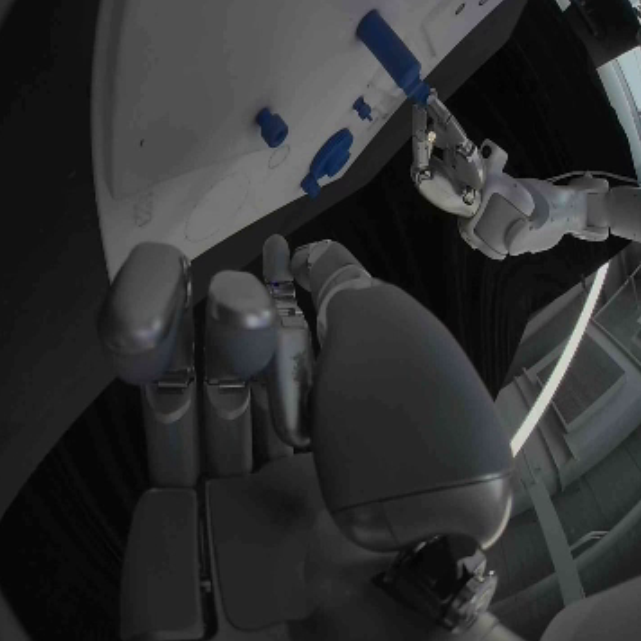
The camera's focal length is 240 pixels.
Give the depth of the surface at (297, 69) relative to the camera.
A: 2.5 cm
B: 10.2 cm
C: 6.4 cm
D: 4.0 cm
B
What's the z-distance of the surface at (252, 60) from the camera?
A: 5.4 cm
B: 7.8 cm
B
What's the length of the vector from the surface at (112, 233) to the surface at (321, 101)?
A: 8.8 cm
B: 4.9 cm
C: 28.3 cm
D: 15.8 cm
D
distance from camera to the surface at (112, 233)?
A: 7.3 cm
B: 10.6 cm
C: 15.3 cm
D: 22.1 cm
B
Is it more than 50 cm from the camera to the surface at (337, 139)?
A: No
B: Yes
A
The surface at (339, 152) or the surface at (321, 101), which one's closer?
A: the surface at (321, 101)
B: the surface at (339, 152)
A
